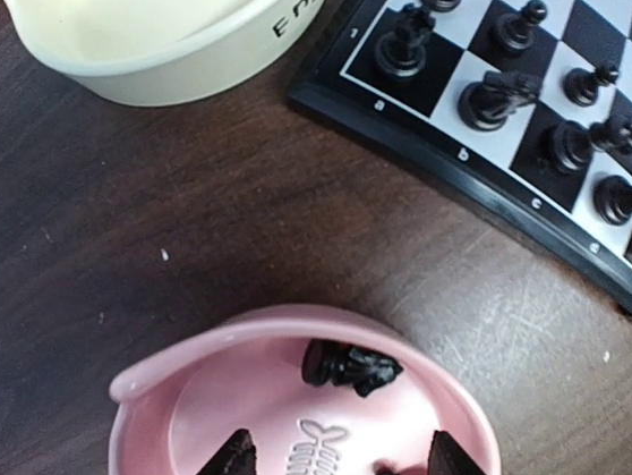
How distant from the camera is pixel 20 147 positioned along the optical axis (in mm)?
135

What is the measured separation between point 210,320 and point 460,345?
95 mm

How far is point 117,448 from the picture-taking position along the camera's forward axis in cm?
9.4

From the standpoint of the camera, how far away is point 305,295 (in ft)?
0.441

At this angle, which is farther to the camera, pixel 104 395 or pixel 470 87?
pixel 104 395

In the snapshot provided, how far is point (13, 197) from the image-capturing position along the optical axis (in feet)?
0.442

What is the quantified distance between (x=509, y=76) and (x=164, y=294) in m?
0.135

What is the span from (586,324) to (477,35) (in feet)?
0.417

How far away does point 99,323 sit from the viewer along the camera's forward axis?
135 mm

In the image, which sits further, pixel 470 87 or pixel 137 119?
pixel 137 119

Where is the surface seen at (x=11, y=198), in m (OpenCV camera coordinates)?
(-0.138, -0.019, 0.135)

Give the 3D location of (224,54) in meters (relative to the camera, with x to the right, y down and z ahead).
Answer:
(-0.029, -0.057, 0.109)

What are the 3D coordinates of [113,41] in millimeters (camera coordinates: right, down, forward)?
(-80, -77, 123)

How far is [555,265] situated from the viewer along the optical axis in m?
0.133

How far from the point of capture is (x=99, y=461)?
0.446 ft

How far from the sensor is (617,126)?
0.085 meters

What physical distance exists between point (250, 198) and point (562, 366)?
146mm

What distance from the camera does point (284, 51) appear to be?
0.132 metres

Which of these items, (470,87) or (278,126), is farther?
(278,126)

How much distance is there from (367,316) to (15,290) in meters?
0.155
